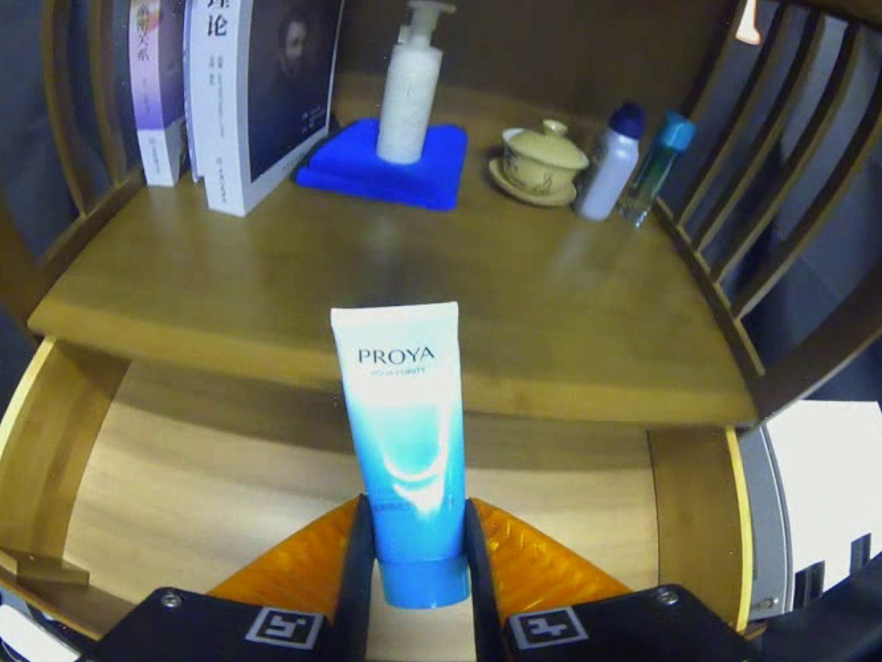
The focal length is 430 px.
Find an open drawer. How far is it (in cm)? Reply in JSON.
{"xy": [180, 477], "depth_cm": 27.2}
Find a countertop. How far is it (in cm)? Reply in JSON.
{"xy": [299, 278], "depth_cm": 27.4}
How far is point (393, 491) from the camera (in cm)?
12.0
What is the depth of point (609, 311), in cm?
30.2
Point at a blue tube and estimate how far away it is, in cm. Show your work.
Pixel: (405, 450)
Edge pixels: (358, 460), (465, 454)
Size in pixels = sqrt((465 - 358)**2 + (460 - 454)**2) = 107 px
Real size ~ 3.2 cm
Depth = focal length * real size / size in pixels = 430 * 3.2 / 107 = 12.9 cm
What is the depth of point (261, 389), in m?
0.337
